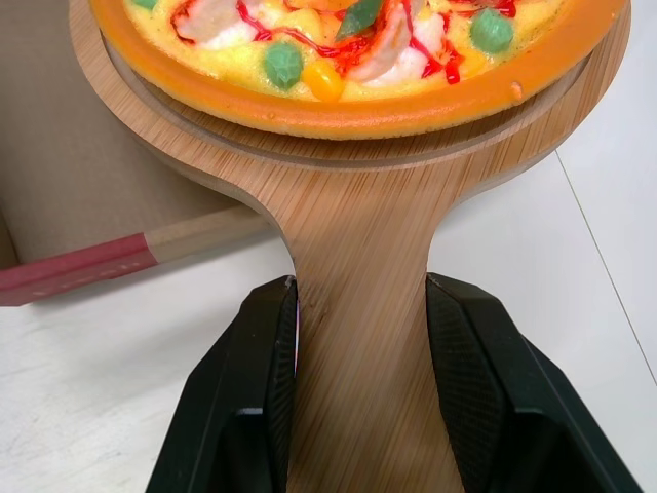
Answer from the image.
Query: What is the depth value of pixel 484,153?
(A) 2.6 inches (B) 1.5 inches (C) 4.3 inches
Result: (C) 4.3 inches
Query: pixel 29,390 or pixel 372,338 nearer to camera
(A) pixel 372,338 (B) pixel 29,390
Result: (A) pixel 372,338
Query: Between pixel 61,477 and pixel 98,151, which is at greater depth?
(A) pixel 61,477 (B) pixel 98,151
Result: (B) pixel 98,151
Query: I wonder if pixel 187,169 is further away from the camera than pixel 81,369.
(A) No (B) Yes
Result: (A) No
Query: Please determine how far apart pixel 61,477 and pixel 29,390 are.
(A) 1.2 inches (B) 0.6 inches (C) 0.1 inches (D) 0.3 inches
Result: (A) 1.2 inches
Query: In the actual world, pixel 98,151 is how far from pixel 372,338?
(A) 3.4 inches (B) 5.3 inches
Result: (B) 5.3 inches
